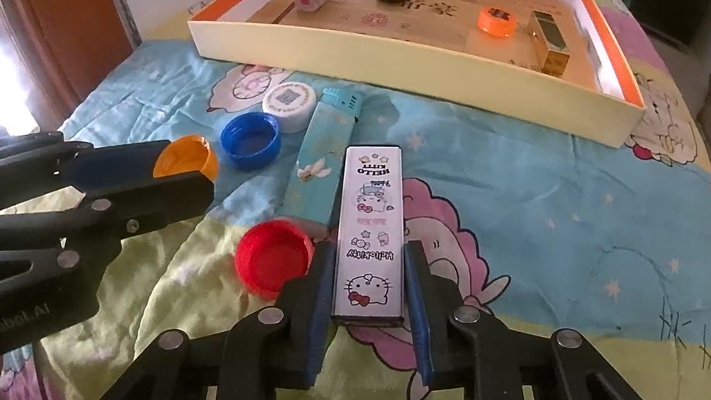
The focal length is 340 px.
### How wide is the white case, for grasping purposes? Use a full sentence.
To grasp the white case, the gripper must open about 2.5 cm.

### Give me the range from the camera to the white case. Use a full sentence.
From the viewpoint of this photo, the white case is 12.5 cm away.

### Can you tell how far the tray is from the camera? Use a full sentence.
The tray has a depth from the camera of 17.4 cm.

